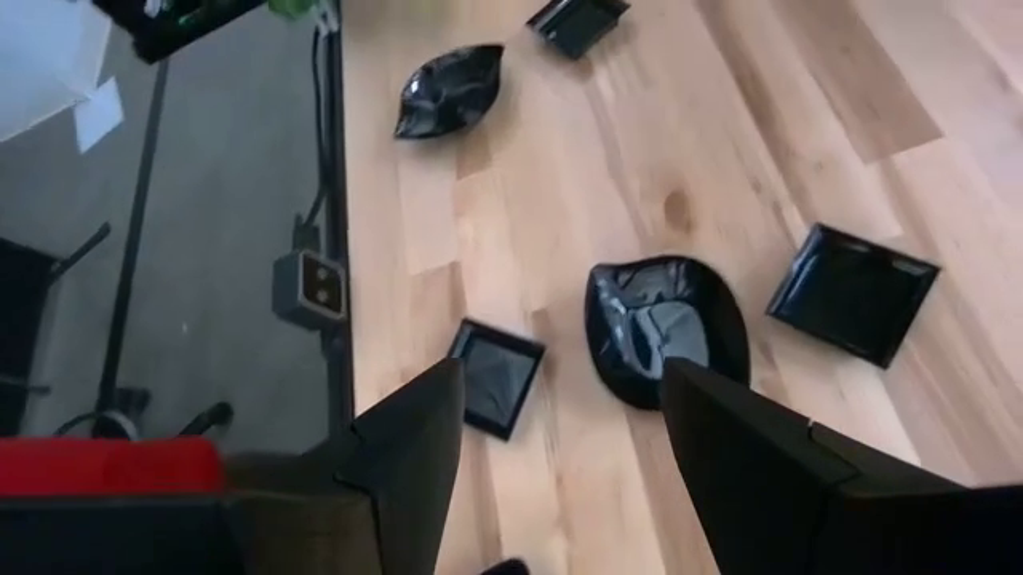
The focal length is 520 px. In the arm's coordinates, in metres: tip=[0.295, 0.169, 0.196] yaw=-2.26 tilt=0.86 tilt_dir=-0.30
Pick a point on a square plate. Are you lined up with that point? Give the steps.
Square plate: pixel (851, 294)
Where the gripper would land if it went straight down: (692, 461)
Gap right in the picture ≈ 0.093 m
Gap up in the picture ≈ 0.081 m
Picture right, in the arm's axes = (cos(yaw), sin(yaw)) = (cos(-2.26), sin(-2.26)) = (-0.636, -0.772)
Picture up, in the arm's axes = (-sin(yaw), cos(yaw)) = (0.772, -0.636)
Move = gap right × picture right + gap up × picture up = 0.093 × (-0.636, -0.772) + 0.081 × (0.772, -0.636) = (0.003, -0.123) m
Goal = tip + move = (0.295, 0.169) + (0.003, -0.123) = (0.298, 0.046) m
Distance to move = √(0.003² + (-0.123)²) = 0.123 m
Lined up (within 0.02 m)? 0.123 ≥ 0.02, so no
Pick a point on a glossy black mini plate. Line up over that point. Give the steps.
Glossy black mini plate: pixel (573, 23)
Where the gripper would land if it went straight down: (692, 461)
Gap right in the picture ≈ -0.048 m
Gap up in the picture ≈ 0.335 m
Picture right, in the arm's axes = (cos(yaw), sin(yaw)) = (cos(-2.26), sin(-2.26)) = (-0.636, -0.772)
Picture up, in the arm's axes = (-sin(yaw), cos(yaw)) = (0.772, -0.636)
Move = gap right × picture right + gap up × picture up = -0.048 × (-0.636, -0.772) + 0.335 × (0.772, -0.636) = (0.289, -0.176) m
Goal = tip + move = (0.295, 0.169) + (0.289, -0.176) = (0.584, -0.007) m
Distance to move = √(0.289² + (-0.176)²) = 0.338 m
Already lined up (within 0.02 m)? 0.338 ≥ 0.02, so no
